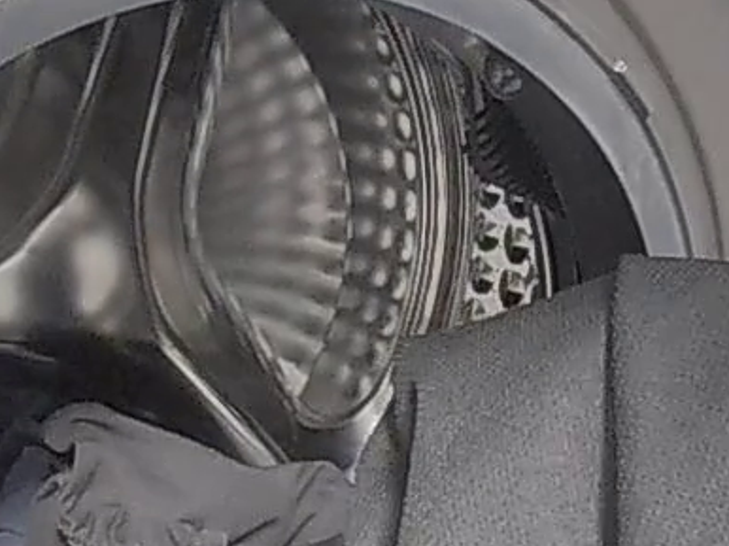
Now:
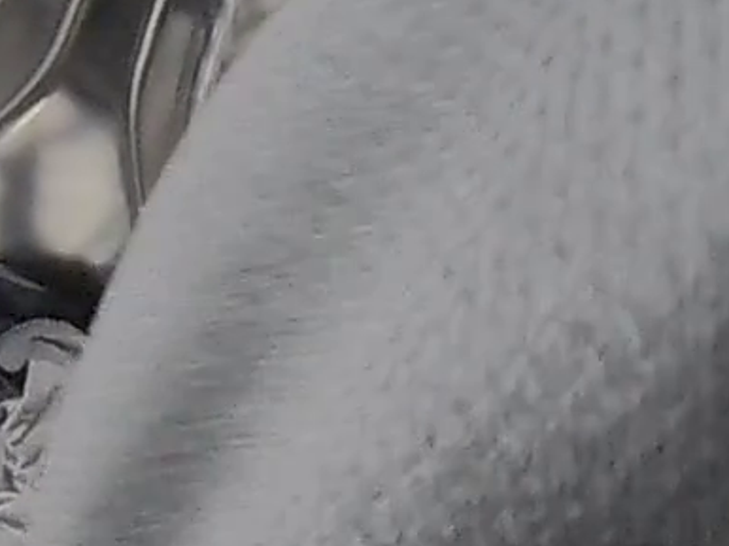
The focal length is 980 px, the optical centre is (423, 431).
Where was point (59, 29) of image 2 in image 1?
[68, 138]
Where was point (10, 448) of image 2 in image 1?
[63, 514]
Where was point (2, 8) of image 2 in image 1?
[18, 128]
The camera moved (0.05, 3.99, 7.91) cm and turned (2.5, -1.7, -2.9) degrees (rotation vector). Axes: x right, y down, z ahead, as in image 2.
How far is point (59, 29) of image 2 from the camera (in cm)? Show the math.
Same point in image 1: (68, 138)
Lens distortion: too large to triangulate
Depth by eye ≈ 38.0 cm
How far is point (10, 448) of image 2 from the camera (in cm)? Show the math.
Same point in image 1: (63, 514)
Lens distortion: too large to triangulate
Depth by eye ≈ 32.1 cm
